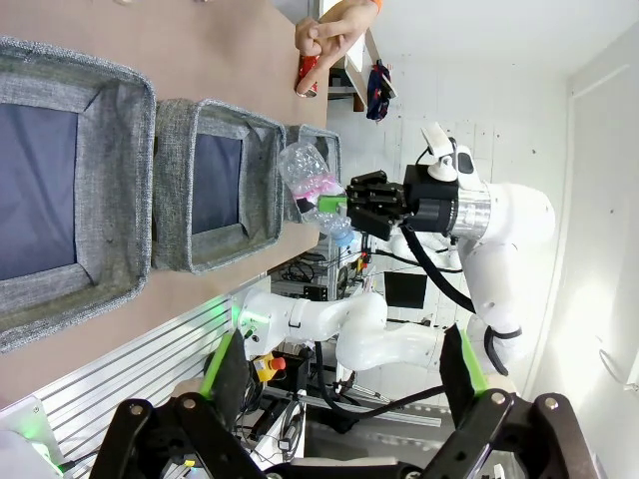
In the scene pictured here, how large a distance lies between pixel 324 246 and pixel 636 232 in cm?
230.2

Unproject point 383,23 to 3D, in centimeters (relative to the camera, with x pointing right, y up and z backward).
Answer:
(54.1, 194.7, -275.6)

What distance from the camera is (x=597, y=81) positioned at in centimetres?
247.1

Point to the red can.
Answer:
(307, 64)

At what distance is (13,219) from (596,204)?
3.681 metres

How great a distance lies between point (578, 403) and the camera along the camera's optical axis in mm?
2341

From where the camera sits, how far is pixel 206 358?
861mm

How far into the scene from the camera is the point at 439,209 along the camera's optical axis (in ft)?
1.497

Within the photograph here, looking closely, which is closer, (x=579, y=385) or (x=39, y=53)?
(x=39, y=53)

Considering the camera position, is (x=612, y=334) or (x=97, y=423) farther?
(x=612, y=334)

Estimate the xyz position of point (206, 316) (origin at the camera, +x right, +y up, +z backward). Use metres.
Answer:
(-0.288, -0.179, -0.857)

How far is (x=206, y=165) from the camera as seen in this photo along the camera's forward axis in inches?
21.38

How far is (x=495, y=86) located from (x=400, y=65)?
1101 millimetres

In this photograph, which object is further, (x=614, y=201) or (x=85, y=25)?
(x=614, y=201)

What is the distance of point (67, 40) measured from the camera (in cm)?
26.5

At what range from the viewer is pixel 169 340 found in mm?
721

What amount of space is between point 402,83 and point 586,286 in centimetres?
286.7

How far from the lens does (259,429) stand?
1025mm
